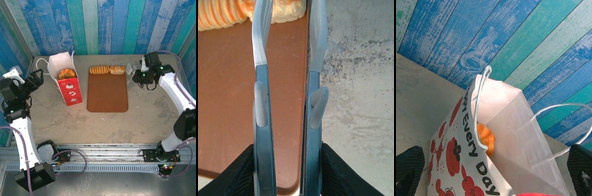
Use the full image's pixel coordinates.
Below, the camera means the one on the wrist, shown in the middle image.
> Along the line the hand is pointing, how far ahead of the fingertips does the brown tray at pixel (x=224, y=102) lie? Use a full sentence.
The approach depth from the fingertips to the brown tray at pixel (x=224, y=102) is about 0.214 metres.
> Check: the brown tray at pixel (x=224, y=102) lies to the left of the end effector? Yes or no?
Yes.
